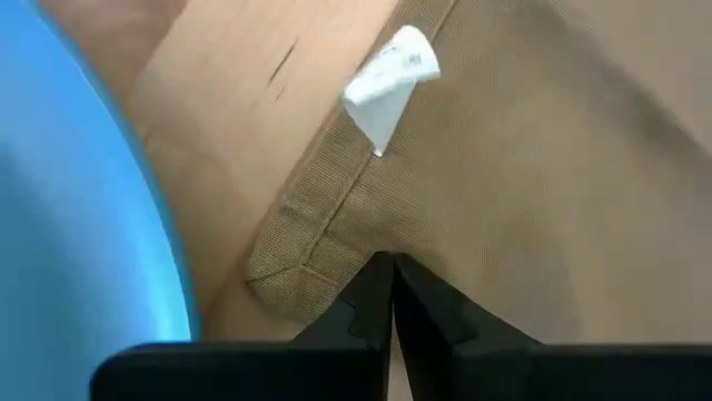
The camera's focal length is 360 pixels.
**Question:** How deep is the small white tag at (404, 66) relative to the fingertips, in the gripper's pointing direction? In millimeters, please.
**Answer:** 18 mm

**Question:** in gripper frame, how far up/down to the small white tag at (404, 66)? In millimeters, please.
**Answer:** Up 57 mm

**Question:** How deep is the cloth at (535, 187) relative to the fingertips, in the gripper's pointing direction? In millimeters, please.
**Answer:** 17 mm

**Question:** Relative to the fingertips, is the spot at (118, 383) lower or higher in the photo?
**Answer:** Lower

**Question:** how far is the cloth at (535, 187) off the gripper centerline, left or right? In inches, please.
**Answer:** Right 1.9 in

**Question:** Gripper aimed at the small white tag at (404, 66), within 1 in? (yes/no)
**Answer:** No

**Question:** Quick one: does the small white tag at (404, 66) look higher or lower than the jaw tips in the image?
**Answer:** Higher

